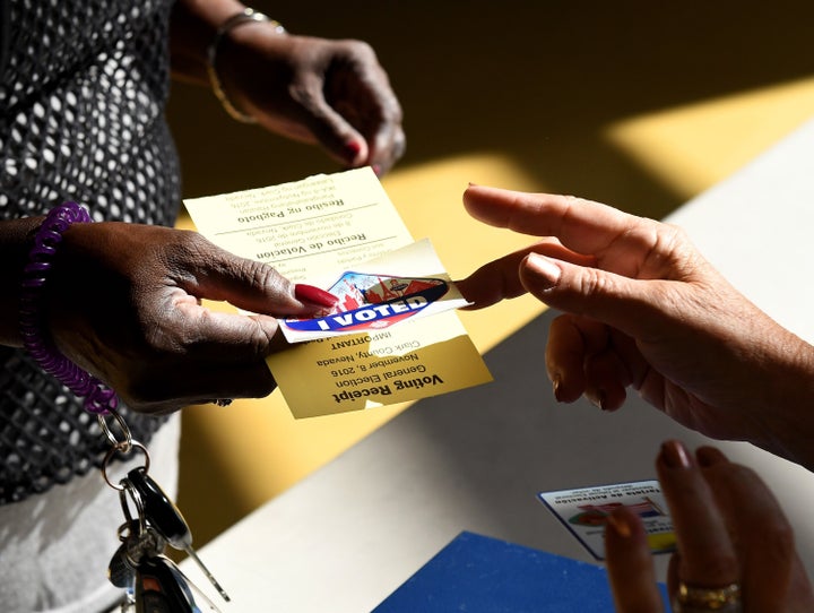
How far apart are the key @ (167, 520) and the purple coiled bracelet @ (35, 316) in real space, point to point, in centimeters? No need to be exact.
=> 10 cm.
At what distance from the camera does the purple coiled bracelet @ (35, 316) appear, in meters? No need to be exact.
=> 0.66 m.
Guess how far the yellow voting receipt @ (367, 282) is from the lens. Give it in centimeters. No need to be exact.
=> 72 cm.
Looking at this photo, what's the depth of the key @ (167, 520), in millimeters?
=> 646 mm.
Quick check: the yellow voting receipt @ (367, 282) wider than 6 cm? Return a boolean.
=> True
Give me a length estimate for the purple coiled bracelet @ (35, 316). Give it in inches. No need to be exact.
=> 3 in.
